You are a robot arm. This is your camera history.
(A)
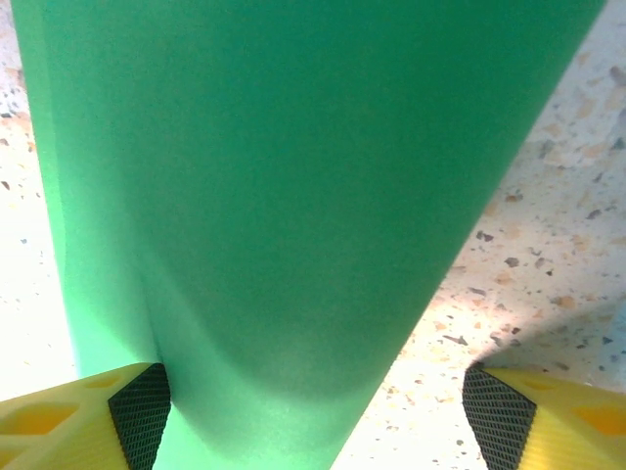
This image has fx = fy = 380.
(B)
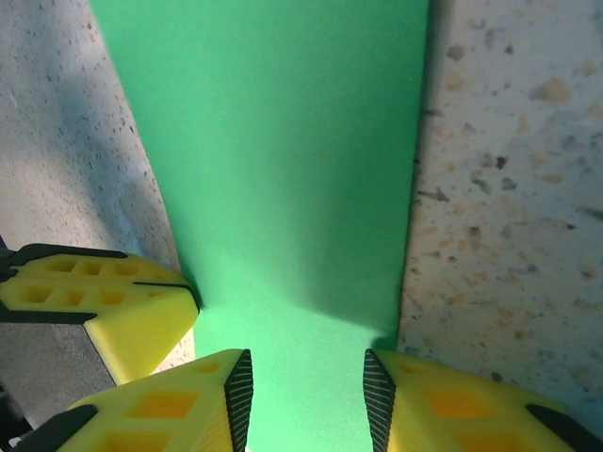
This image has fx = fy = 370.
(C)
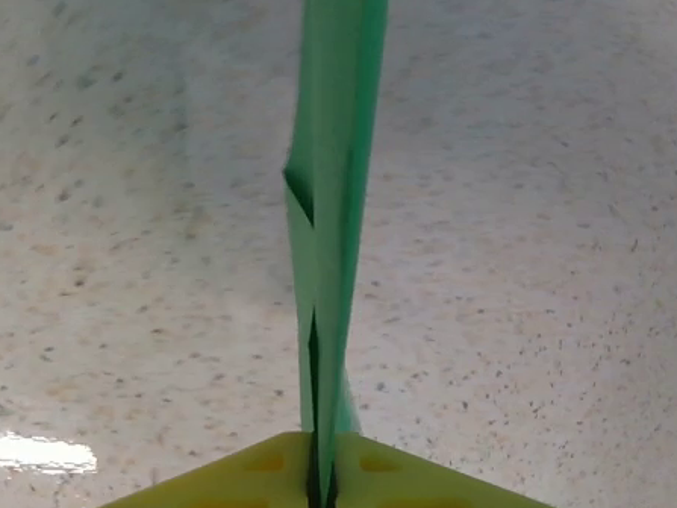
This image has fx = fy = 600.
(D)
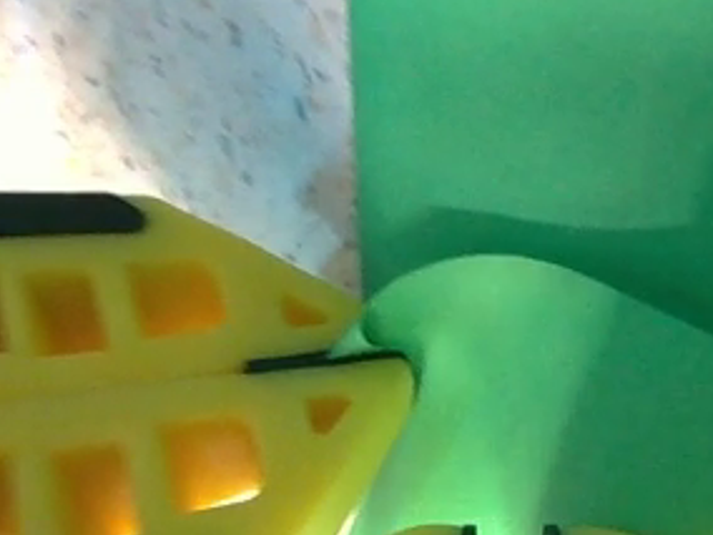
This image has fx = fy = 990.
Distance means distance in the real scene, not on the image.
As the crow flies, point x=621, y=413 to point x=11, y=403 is 0.06 meters.
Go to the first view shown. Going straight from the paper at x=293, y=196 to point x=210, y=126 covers 0.02 meters.
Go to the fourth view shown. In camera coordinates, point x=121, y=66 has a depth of 0.17 meters.
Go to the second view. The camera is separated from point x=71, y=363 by 0.12 meters.
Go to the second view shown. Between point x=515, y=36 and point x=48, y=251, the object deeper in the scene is point x=48, y=251.
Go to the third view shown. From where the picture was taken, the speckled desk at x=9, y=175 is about 0.17 meters away.
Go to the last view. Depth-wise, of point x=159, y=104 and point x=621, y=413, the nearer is point x=621, y=413.
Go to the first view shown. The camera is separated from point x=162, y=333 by 0.10 meters.
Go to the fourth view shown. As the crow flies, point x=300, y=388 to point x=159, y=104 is 0.07 meters.
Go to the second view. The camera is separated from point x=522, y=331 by 0.06 meters.
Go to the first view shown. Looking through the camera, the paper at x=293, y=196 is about 0.07 meters away.
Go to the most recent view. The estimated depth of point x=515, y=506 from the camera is 0.11 meters.
